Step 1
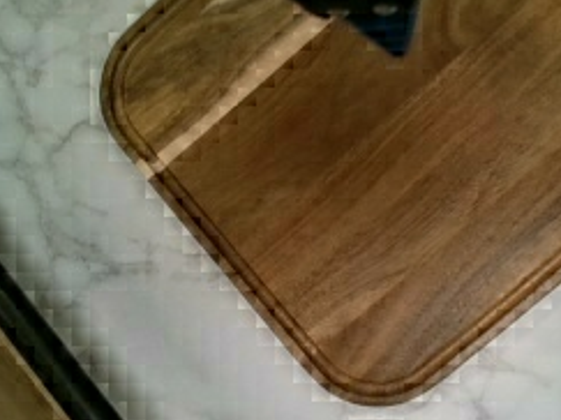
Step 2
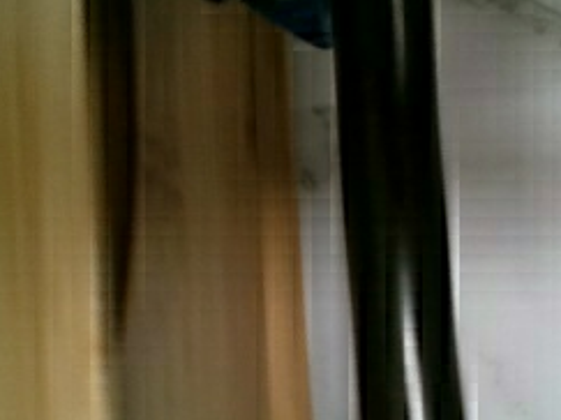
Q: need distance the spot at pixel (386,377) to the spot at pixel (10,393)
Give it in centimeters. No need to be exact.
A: 6
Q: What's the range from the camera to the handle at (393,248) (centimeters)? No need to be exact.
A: 13
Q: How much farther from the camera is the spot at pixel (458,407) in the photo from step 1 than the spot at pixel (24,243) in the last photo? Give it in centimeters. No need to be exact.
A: 33
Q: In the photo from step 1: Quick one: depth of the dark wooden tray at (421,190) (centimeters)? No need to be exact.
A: 44
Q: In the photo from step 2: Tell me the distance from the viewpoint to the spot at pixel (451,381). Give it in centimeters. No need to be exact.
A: 13
